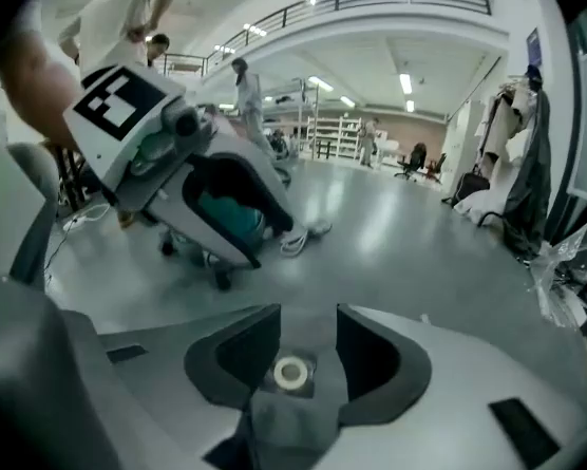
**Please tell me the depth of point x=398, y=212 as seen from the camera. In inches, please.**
34.2 inches.

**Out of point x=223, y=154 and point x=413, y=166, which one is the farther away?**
Point x=413, y=166.

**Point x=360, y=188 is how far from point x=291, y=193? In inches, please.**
25.3 inches.

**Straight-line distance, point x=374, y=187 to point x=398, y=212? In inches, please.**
21.7 inches.

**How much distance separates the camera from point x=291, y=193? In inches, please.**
40.1 inches.

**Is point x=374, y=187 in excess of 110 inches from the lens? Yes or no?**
No.

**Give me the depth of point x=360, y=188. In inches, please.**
49.4 inches.

